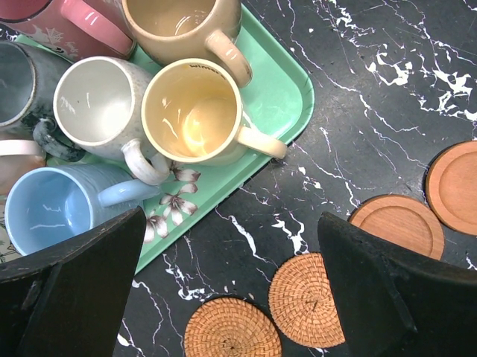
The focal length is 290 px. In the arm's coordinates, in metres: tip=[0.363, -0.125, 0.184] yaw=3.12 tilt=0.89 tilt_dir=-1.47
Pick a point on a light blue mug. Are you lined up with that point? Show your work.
Light blue mug: at (55, 204)
Going straight down, the gripper lands at: (256, 200)
Error right in the image ~ -0.216 m
Error up in the image ~ -0.005 m
Image right, in the arm's axes = (cos(yaw), sin(yaw)) = (cos(3.12), sin(3.12)) = (-1.000, 0.022)
Image up, in the arm's axes = (-sin(yaw), cos(yaw)) = (-0.022, -1.000)
Move = error right * image right + error up * image up = -0.216 * (-1.000, 0.022) + (-0.005) * (-0.022, -1.000) = (0.216, 0.000) m
New position = tip + move = (0.363, -0.125) + (0.216, 0.000) = (0.579, -0.125) m
Length of the move = sqrt(0.216**2 + 0.000**2) = 0.216 m
Lined up (within 0.02 m)? 0.216 >= 0.02, so no
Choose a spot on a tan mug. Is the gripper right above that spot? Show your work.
Tan mug: at (194, 117)
Going straight down, the gripper lands at: (256, 200)
Error right in the image ~ -0.064 m
Error up in the image ~ 0.089 m
Image right, in the arm's axes = (cos(yaw), sin(yaw)) = (cos(3.12), sin(3.12)) = (-1.000, 0.022)
Image up, in the arm's axes = (-sin(yaw), cos(yaw)) = (-0.022, -1.000)
Move = error right * image right + error up * image up = -0.064 * (-1.000, 0.022) + 0.089 * (-0.022, -1.000) = (0.062, -0.090) m
New position = tip + move = (0.363, -0.125) + (0.062, -0.090) = (0.425, -0.215) m
Length of the move = sqrt(0.062**2 + (-0.090)**2) = 0.109 m
Lined up (within 0.02 m)? 0.109 >= 0.02, so no
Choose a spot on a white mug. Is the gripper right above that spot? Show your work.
White mug: at (100, 91)
Going straight down, the gripper lands at: (256, 200)
Error right in the image ~ -0.146 m
Error up in the image ~ 0.107 m
Image right, in the arm's axes = (cos(yaw), sin(yaw)) = (cos(3.12), sin(3.12)) = (-1.000, 0.022)
Image up, in the arm's axes = (-sin(yaw), cos(yaw)) = (-0.022, -1.000)
Move = error right * image right + error up * image up = -0.146 * (-1.000, 0.022) + 0.107 * (-0.022, -1.000) = (0.144, -0.110) m
New position = tip + move = (0.363, -0.125) + (0.144, -0.110) = (0.507, -0.235) m
Length of the move = sqrt(0.144**2 + (-0.110)**2) = 0.181 m
Lined up (within 0.02 m)? 0.181 >= 0.02, so no
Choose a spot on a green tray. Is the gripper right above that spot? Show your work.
Green tray: at (279, 96)
Going straight down, the gripper lands at: (256, 200)
Error right in the image ~ 0.025 m
Error up in the image ~ 0.109 m
Image right, in the arm's axes = (cos(yaw), sin(yaw)) = (cos(3.12), sin(3.12)) = (-1.000, 0.022)
Image up, in the arm's axes = (-sin(yaw), cos(yaw)) = (-0.022, -1.000)
Move = error right * image right + error up * image up = 0.025 * (-1.000, 0.022) + 0.109 * (-0.022, -1.000) = (-0.027, -0.108) m
New position = tip + move = (0.363, -0.125) + (-0.027, -0.108) = (0.336, -0.233) m
Length of the move = sqrt((-0.027)**2 + (-0.108)**2) = 0.111 m
Lined up (within 0.02 m)? 0.111 >= 0.02, so no
